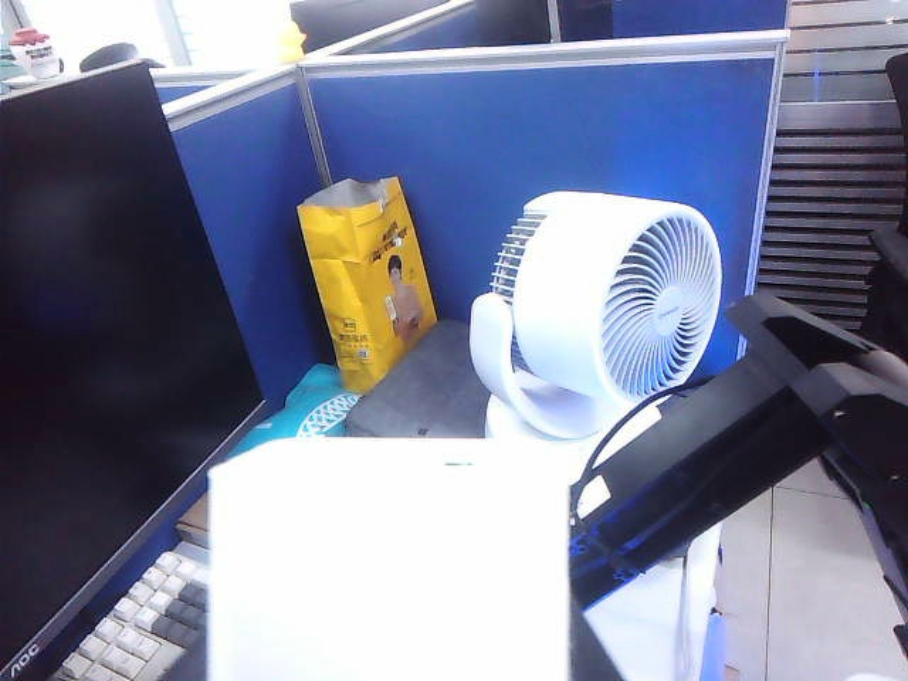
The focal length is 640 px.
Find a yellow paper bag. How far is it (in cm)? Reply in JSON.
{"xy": [358, 226], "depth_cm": 80.7}
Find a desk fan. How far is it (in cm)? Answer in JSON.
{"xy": [593, 319], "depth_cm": 53.8}
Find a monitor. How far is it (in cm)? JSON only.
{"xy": [131, 383], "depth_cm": 53.8}
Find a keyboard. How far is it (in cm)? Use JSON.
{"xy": [156, 624], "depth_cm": 63.8}
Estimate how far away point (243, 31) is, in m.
2.31
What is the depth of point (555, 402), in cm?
70.9
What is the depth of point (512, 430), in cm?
71.7
